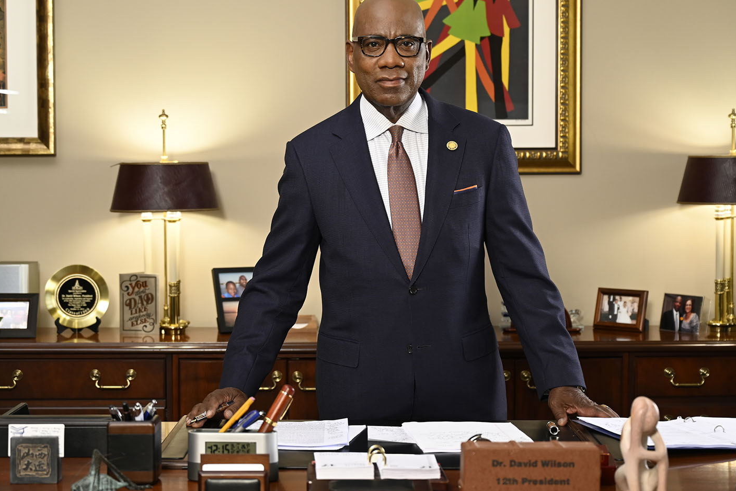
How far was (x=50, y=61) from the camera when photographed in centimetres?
356

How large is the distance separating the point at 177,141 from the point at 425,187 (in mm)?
1762

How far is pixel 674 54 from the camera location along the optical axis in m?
3.71

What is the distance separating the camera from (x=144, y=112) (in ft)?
11.9

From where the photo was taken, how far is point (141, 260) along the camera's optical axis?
3645 millimetres

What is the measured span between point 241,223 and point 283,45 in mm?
751

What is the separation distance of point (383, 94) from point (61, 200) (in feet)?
6.69

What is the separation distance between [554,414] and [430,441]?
1.03 feet

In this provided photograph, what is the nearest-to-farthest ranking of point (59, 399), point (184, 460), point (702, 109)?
point (184, 460) < point (59, 399) < point (702, 109)

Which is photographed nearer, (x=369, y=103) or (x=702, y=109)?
(x=369, y=103)

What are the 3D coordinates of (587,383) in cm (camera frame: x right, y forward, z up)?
(79, 322, -50)

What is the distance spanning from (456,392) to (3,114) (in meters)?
2.40

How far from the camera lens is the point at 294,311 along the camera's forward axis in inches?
84.9

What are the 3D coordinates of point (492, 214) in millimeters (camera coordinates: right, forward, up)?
(306, 2192, 76)

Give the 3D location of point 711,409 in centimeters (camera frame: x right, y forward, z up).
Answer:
(125, 325, -60)

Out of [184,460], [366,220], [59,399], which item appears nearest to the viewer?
[184,460]

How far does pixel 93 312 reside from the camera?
3.40 m

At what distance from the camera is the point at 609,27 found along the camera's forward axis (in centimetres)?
369

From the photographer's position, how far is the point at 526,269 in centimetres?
211

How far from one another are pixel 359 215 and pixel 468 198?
10.5 inches

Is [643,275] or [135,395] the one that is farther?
[643,275]

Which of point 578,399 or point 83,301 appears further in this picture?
point 83,301

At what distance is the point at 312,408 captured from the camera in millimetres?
3184
